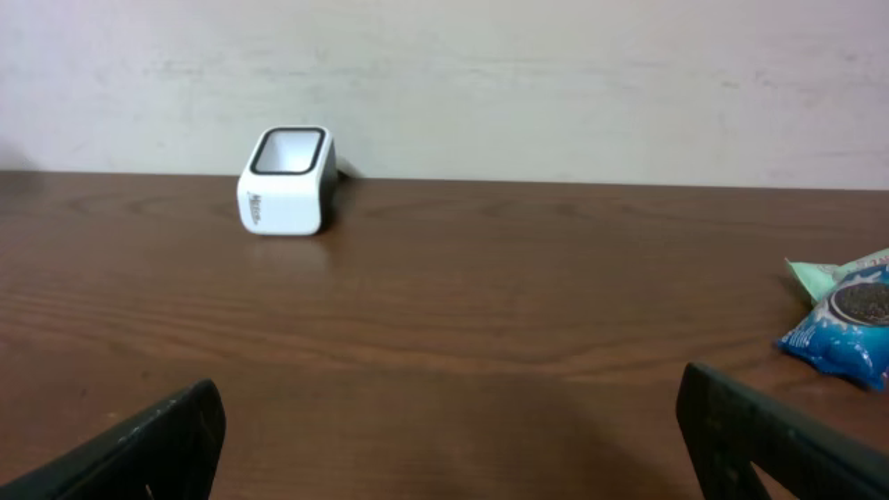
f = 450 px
Looking at the image, is the blue Oreo pack situated on the gripper's left or right?
Answer:
Going by the photo, right.
Looking at the image, is the pale green packet situated on the gripper's left or right?
Answer:
Going by the photo, right.
How far ahead, along the approach direction, is the blue Oreo pack from the gripper fingers, in cm?
Answer:
Roughly 18.6 centimeters.
What's the along-axis gap between the gripper tips and the pale green packet, in cm?
Answer:
I'd say 26.0 centimeters.
